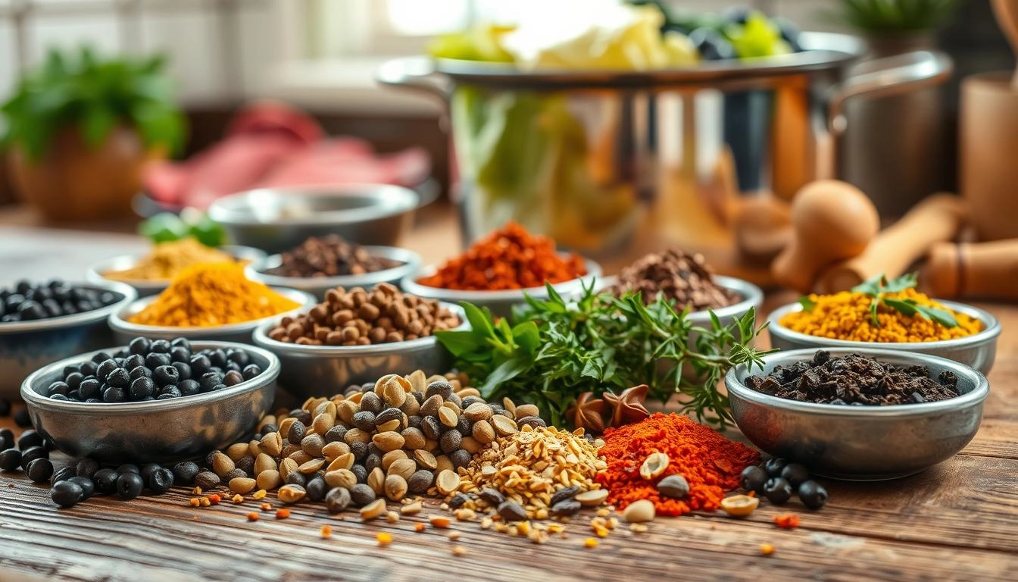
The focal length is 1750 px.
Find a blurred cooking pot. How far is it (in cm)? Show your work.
Location: (650, 139)
Endpoints: (454, 159), (950, 70)
Apparent size = √((950 - 454)² + (159 - 70)²) = 504 px
Actual size ≈ 27.3 cm
Depth = focal length · actual size / apparent size = 1750 · 27.3 / 504 = 94.8 cm
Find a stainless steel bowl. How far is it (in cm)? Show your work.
Location: (860, 425)
Endpoints: (735, 419), (977, 423)
Apparent size = √((977 - 735)² + (423 - 419)²) = 242 px
Actual size ≈ 9.5 cm
Depth = focal length · actual size / apparent size = 1750 · 9.5 / 242 = 68.7 cm
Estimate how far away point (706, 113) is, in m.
0.925
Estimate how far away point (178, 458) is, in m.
0.736
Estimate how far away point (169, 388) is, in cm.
72.9
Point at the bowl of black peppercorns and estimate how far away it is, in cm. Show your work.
Location: (151, 398)
Endpoints: (29, 411), (274, 386)
Apparent size = √((274 - 29)² + (411 - 386)²) = 246 px
Actual size ≈ 10.3 cm
Depth = focal length · actual size / apparent size = 1750 · 10.3 / 246 = 73.3 cm
